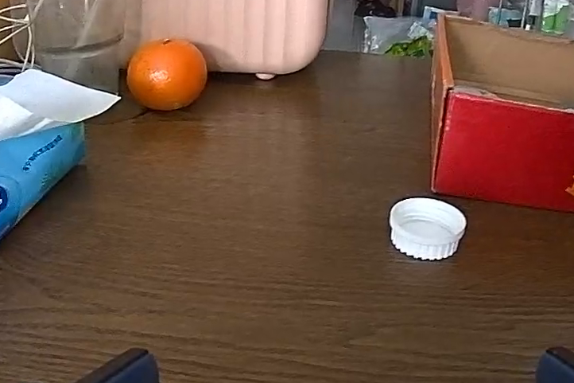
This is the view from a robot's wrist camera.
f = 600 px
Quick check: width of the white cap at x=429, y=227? About 4.0cm
